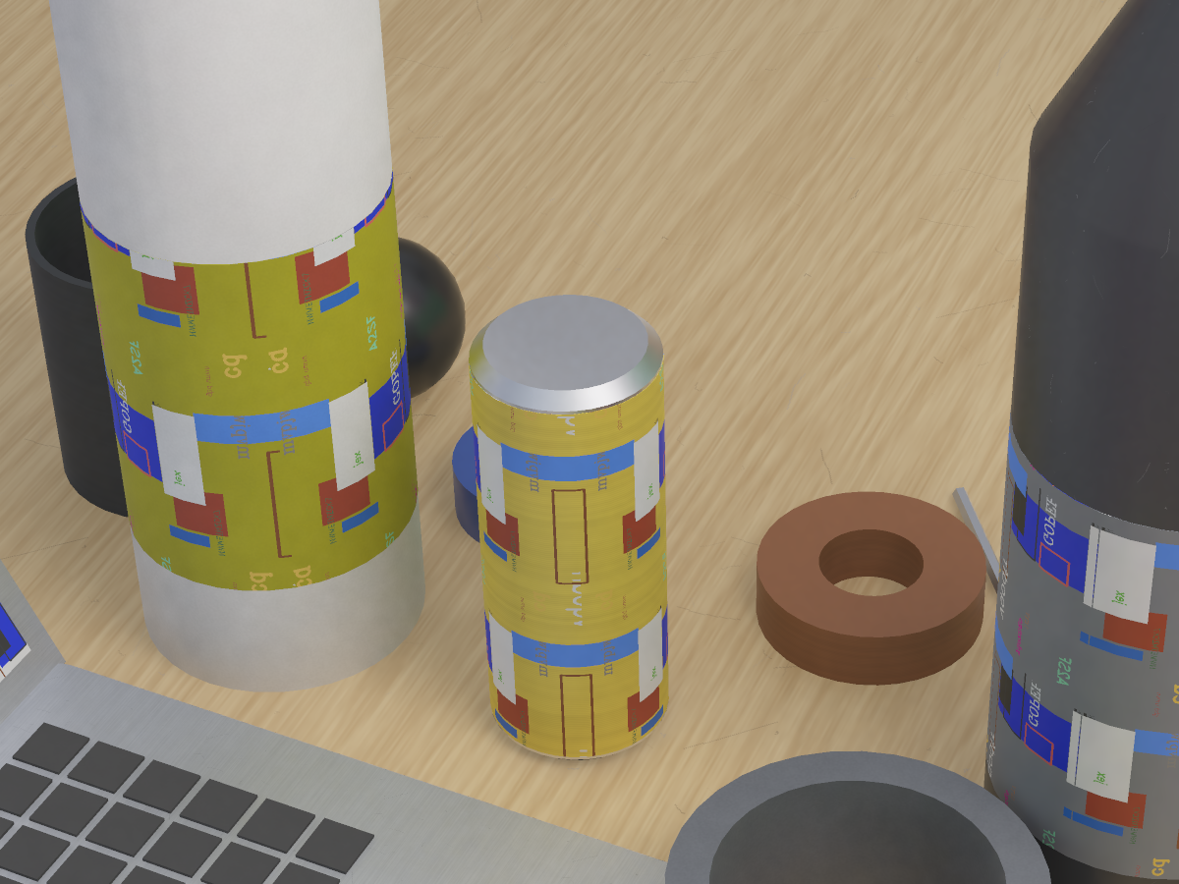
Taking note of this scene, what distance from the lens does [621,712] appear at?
2.822ft

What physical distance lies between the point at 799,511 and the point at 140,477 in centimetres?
20.6

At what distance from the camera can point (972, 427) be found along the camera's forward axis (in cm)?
99.6

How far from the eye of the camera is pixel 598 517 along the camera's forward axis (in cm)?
81.4

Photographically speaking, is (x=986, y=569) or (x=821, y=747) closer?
(x=821, y=747)

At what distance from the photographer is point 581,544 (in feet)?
2.685

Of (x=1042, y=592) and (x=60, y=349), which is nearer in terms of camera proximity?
(x=1042, y=592)

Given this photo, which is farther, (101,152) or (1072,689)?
(101,152)

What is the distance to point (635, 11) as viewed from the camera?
122.8 cm

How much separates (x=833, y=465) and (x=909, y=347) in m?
0.072

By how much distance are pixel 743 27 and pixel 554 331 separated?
0.431 m

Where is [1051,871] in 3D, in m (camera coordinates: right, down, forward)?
(0.122, 0.113, 0.788)

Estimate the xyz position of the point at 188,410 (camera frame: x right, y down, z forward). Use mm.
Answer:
(-113, -9, 839)

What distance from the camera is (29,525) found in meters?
0.968

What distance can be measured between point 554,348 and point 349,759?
141mm

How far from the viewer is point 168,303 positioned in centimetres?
81.8

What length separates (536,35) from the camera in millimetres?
1214
